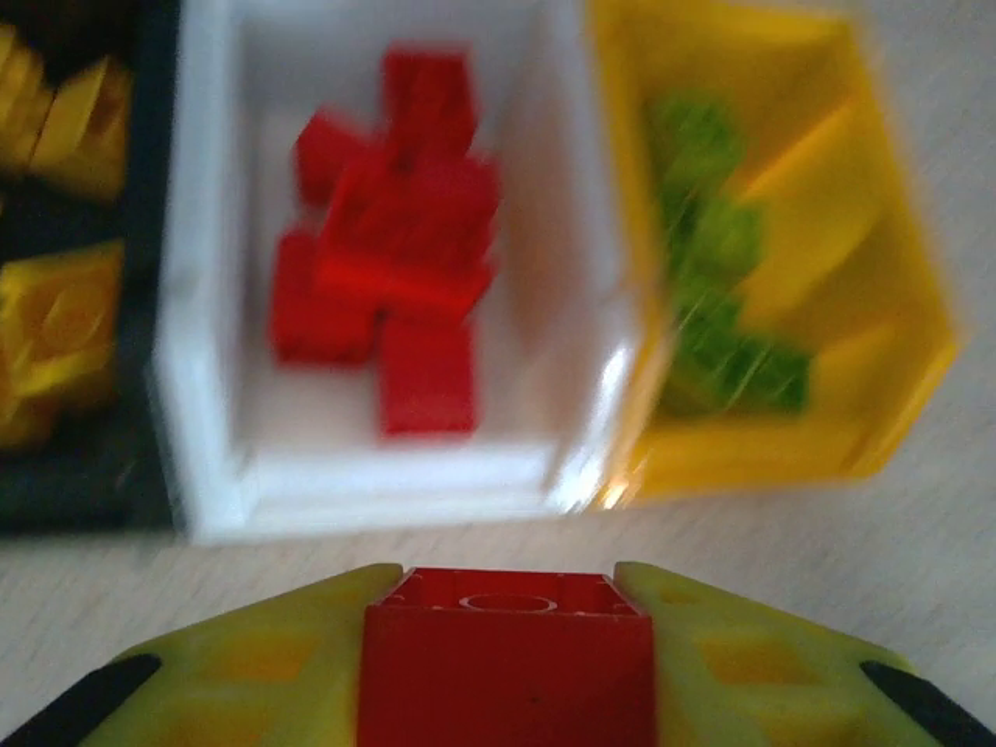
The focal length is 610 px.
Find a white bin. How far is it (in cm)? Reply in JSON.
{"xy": [246, 470], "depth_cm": 16.4}
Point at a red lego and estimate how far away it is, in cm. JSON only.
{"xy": [478, 657], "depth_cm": 6.4}
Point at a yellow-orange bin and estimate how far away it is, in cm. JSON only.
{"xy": [845, 284], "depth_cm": 23.5}
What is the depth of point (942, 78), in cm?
36.8
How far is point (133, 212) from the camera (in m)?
0.144
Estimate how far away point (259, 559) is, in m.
0.200
